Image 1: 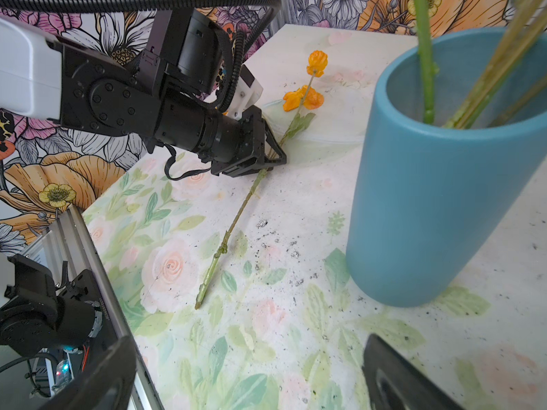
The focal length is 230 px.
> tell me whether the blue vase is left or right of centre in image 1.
Right.
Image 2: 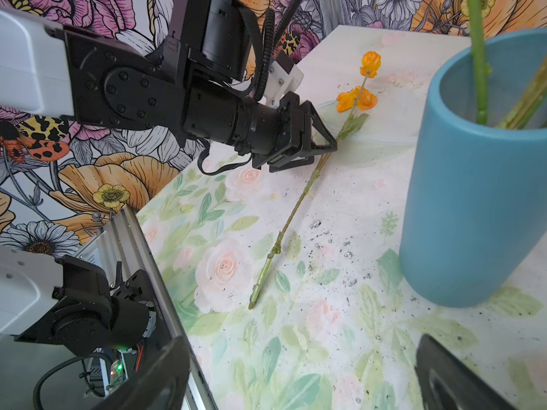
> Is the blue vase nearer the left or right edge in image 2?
Right.
